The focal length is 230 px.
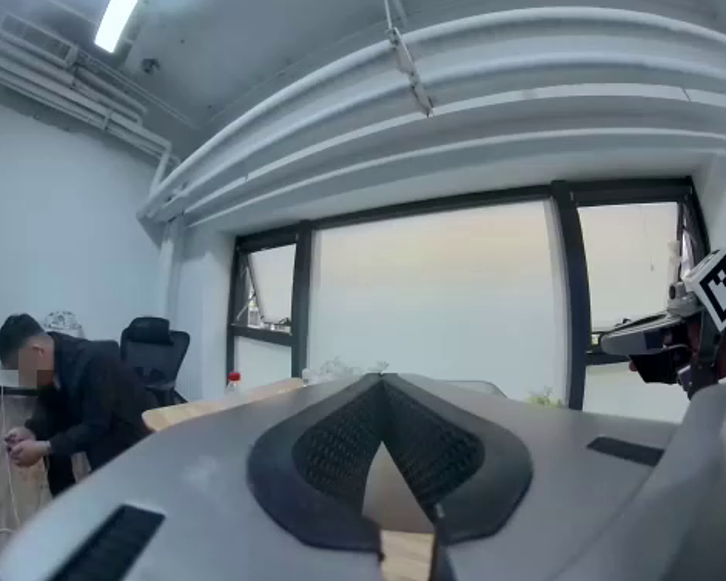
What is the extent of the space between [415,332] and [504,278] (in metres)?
0.577

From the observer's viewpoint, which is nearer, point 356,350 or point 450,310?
point 450,310

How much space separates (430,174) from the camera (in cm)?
99.2

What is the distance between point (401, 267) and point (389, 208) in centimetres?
37.8

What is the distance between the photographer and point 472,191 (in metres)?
1.133

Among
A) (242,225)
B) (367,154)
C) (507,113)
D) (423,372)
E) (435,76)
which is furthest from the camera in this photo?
(242,225)

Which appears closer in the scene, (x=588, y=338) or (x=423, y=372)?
(x=588, y=338)

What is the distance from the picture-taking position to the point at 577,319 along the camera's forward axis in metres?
0.852

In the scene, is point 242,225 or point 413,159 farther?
point 242,225

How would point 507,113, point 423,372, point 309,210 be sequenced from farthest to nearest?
point 309,210
point 423,372
point 507,113

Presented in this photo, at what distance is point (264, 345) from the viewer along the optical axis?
1866 millimetres

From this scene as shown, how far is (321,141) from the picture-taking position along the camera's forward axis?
1038 millimetres

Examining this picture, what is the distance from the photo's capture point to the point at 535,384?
3.273ft

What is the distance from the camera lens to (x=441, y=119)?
873mm

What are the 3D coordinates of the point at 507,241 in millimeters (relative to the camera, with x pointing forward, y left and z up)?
(1104, -779, 253)

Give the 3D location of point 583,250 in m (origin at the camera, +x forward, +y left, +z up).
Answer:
(0.845, -1.058, 0.165)

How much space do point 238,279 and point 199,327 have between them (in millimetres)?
552

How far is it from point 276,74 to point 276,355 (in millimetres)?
2478

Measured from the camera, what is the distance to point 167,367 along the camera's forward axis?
116.9cm

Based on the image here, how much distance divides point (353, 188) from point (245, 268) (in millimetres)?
1477

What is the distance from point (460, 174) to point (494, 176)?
0.177m

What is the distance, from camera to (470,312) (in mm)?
1184

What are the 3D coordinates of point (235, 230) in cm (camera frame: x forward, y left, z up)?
(189.6, 114.6, 51.4)
